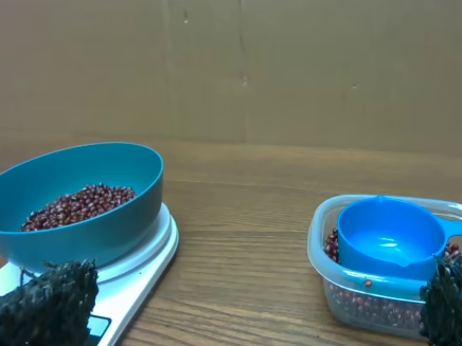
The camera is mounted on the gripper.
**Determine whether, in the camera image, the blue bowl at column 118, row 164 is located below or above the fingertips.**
Above.

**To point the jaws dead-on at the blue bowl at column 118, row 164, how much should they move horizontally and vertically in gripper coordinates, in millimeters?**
176 millimeters left, 108 millimeters down.

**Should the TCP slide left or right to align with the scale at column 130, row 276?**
Left.

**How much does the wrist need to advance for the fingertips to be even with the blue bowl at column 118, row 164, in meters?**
0.290 meters.

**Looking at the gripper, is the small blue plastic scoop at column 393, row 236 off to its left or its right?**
Right.

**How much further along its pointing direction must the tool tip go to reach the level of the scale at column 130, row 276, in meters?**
0.169 meters.

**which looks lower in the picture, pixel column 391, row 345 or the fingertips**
Pixel column 391, row 345.

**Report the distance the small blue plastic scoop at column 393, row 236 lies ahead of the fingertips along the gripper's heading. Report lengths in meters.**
0.190 meters.

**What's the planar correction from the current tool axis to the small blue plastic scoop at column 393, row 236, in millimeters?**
119 millimeters right, 133 millimeters down.

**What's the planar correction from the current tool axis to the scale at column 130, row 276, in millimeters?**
126 millimeters left, 165 millimeters down.

